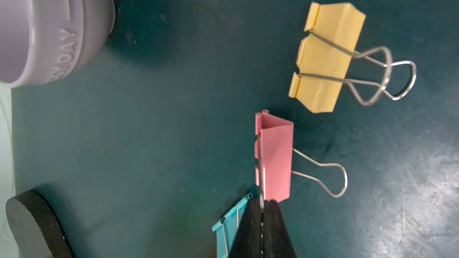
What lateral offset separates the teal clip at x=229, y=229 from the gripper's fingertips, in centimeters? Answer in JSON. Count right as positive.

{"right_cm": -2.3}

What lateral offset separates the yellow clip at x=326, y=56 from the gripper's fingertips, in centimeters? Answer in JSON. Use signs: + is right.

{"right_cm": 3.4}

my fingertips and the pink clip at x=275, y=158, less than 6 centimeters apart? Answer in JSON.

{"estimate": true}

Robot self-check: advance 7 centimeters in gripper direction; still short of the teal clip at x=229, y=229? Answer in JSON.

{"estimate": false}

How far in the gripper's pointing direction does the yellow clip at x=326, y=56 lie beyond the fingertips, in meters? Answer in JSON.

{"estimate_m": 0.037}

